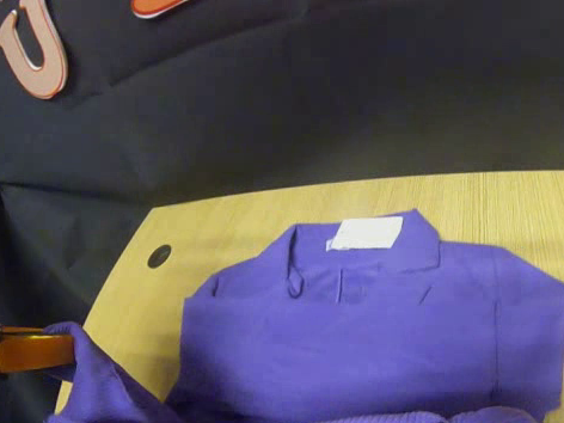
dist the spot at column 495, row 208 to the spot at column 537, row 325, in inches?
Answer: around 8.0 in
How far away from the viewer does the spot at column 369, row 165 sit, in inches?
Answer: around 20.8 in
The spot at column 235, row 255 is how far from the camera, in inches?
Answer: around 22.6 in
